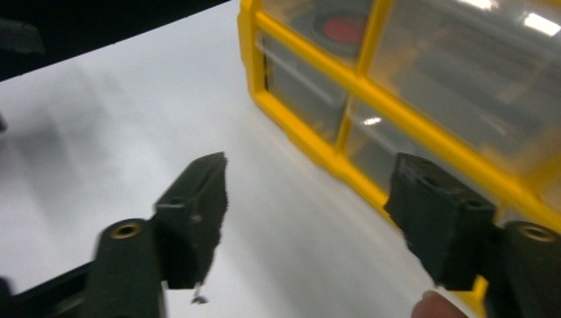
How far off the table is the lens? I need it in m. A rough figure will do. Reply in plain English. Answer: The camera is 0.26 meters above the table.
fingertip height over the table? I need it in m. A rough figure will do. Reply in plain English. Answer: The fingertips are 0.16 meters off the table.
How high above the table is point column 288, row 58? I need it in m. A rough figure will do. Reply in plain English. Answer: Relative to the table, the height of point column 288, row 58 is 0.10 meters.
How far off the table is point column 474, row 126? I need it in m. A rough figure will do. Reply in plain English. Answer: Measured up from the table, point column 474, row 126 is at 0.14 meters.
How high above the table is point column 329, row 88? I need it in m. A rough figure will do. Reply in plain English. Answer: Relative to the table, the height of point column 329, row 88 is 0.10 meters.
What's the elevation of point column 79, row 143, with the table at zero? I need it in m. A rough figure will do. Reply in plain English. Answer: Measured up from the table, point column 79, row 143 is at 0.00 meters.
